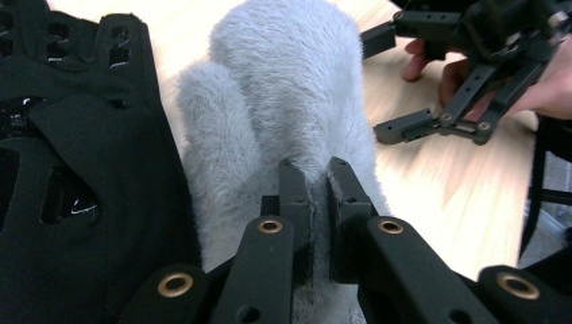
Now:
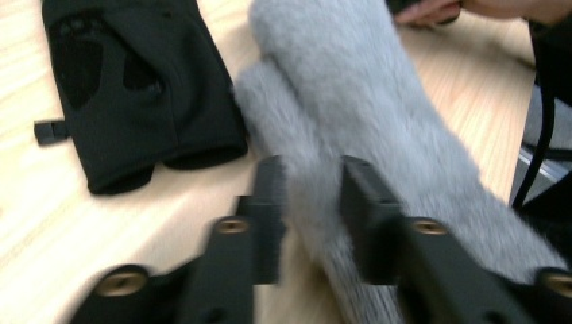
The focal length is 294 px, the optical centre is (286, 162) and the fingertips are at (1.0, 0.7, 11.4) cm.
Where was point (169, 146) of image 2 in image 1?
[92, 319]
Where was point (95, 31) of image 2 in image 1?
[13, 132]
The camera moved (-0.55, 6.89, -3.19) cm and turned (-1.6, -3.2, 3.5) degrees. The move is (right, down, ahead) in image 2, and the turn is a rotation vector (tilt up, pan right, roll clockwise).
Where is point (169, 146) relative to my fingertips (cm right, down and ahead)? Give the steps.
Same point in image 1: (92, 319)
Lens distortion: small
Without the rotation = (92, 319) rotated by (1.6, 3.2, -3.5) degrees = (126, 314)
Parallax in y = 314 - 146 = 168 px
Pixels from centre = 314 - 162 = 152 px
Depth = (focal length * move down - pixels from centre * move ahead) / parallax = (294 * 6.89 - 152 * (-3.19)) / 168 = (2025.66 - (-484.88)) / 168 = 2510.54 / 168 = 14.9 cm
Right of the camera = (x - centre x) * depth / focal length = (169 - 286) * 14.9 / 294 = -5.9 cm
Down from the camera = (y - centre y) * depth / focal length = (146 - 162) * 14.9 / 294 = -0.8 cm
From the fingertips = (right, down, depth) - fingertips = (-5.9, -0.8, 14.9) - (1.0, 0.7, 11.4) = (-6.9, -1.5, 3.5) cm
Would closing now pinch that exact spot? no
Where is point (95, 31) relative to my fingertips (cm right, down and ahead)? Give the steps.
Same point in image 1: (13, 132)
Lens distortion: small
Without the rotation = (13, 132) rotated by (1.6, 3.2, -3.5) degrees = (40, 141)
Parallax in y = 141 - 31 = 110 px
Pixels from centre = 141 - 162 = -21 px
Depth = (focal length * move down - pixels from centre * move ahead) / parallax = (294 * 6.89 - (-21) * (-3.19)) / 110 = (2025.66 - 66.99) / 110 = 1958.67 / 110 = 17.8 cm
Right of the camera ≈ -11.7 cm
Down from the camera ≈ -8.0 cm
From the fingertips = (right, down, depth) - fingertips = (-11.7, -8.0, 17.8) - (1.0, 0.7, 11.4) = (-12.7, -8.7, 6.4) cm
Would closing now pinch that exact spot? no
